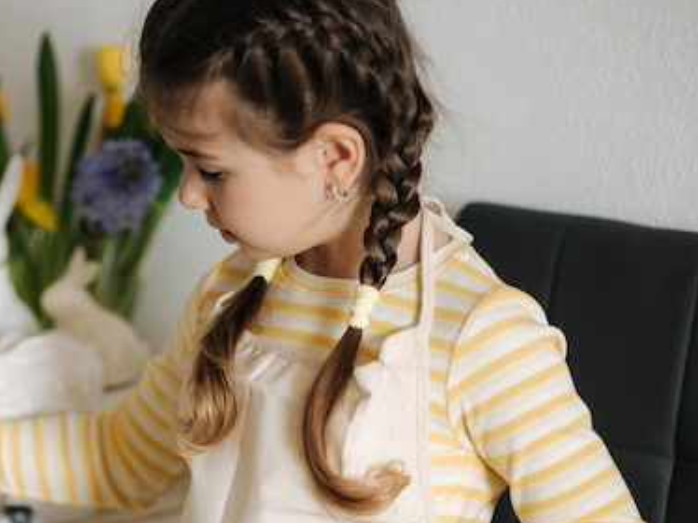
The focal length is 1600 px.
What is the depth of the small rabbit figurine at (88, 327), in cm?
151.6
